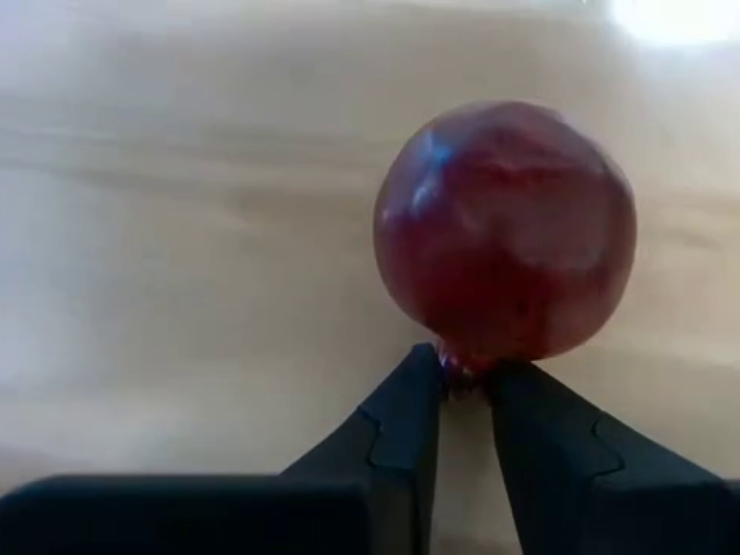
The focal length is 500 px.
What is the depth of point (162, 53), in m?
0.14
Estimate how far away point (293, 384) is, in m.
0.11
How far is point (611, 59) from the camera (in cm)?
13.3
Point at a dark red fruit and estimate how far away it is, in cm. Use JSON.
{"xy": [507, 213], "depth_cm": 7.5}
